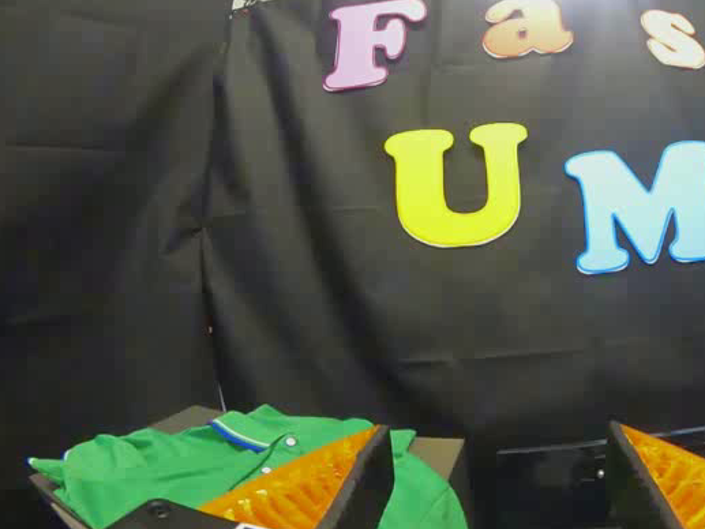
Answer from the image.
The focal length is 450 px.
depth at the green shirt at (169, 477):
34 centimetres
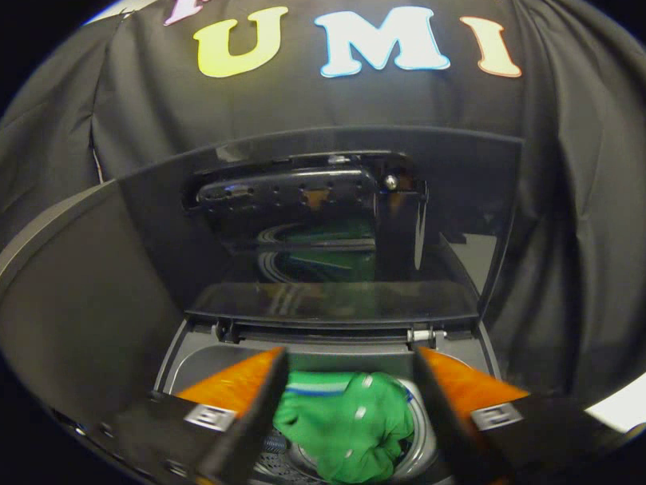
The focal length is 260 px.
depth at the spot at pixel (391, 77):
55 centimetres
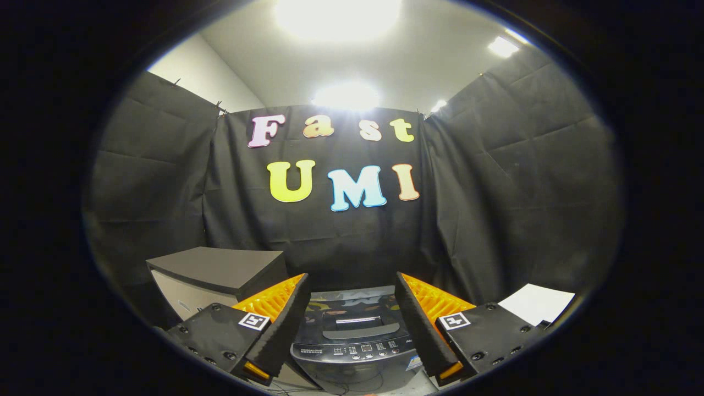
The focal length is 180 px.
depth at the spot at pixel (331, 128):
124 centimetres
